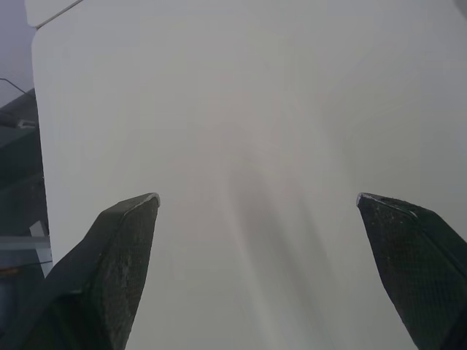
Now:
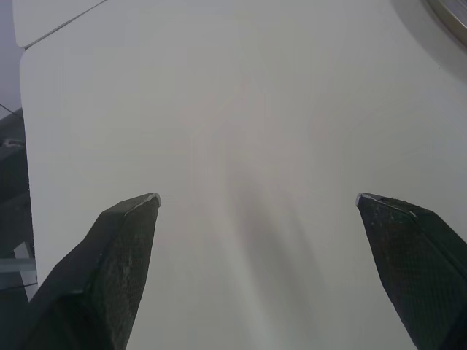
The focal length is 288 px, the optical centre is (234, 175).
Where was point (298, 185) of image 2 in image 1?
[308, 180]
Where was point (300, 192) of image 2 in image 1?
[310, 188]
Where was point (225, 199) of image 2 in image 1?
[234, 192]
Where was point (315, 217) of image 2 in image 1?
[324, 214]
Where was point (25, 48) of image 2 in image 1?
[37, 28]
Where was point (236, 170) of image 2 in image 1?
[246, 162]
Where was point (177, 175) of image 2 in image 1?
[186, 165]
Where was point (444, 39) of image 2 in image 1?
out of view
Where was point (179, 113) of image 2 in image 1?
[189, 102]
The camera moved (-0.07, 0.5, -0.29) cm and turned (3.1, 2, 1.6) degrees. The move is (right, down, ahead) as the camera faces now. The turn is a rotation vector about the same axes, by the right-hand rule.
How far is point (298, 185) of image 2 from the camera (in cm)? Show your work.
In image 1: (308, 180)
Lens distortion: small
With the camera's turn undone = (308, 180) rotated by (-3.1, -2, -1.6) degrees = (298, 194)
Shift in y = 194 − 185 = 9 px, too small to triangulate
Estimated depth ≈ 16.5 cm
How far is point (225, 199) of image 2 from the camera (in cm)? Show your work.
In image 1: (234, 192)
Lens distortion: small
With the camera's turn undone = (234, 192) rotated by (-3.1, -2, -1.6) degrees = (225, 208)
Shift in y = 208 − 199 = 9 px, too small to triangulate
Estimated depth ≈ 17.5 cm
